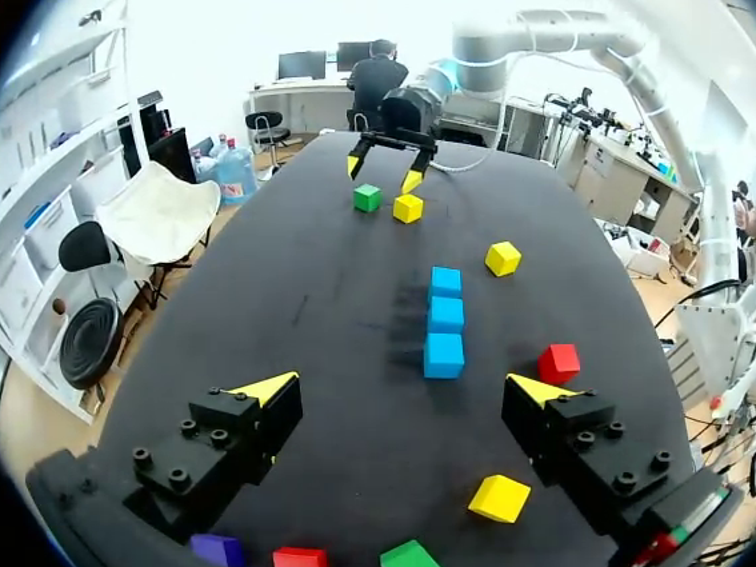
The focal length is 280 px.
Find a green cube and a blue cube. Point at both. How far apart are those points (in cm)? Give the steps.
Green cube: pixel (366, 196), depth ≈ 40.6 cm
Blue cube: pixel (443, 350), depth ≈ 23.0 cm
Difference in the image plane ≈ 20.1 cm
Depth difference = 40.6 − 23.0 = 17.6 cm
Straight-line distance = √(difference in the image plane² + depth difference²) = √(20.1² + 17.6²) = 26.7 cm
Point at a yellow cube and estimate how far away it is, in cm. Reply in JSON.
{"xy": [502, 259], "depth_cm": 32.8}
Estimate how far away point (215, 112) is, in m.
1.72
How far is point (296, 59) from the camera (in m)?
2.25
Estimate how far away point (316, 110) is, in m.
2.74
